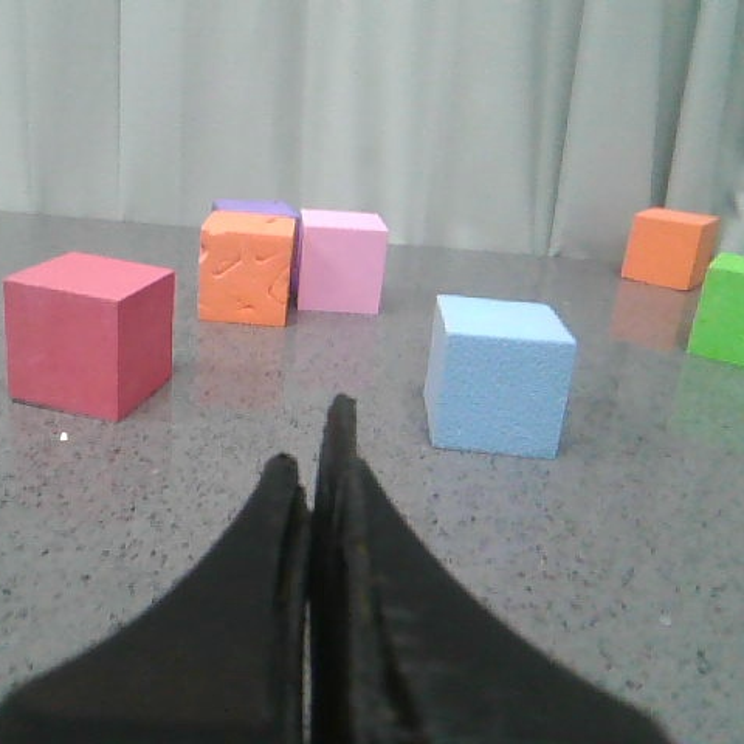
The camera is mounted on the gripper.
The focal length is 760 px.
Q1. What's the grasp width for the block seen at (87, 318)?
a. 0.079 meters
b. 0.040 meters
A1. a

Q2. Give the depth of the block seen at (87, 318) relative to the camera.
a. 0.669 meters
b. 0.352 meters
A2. b

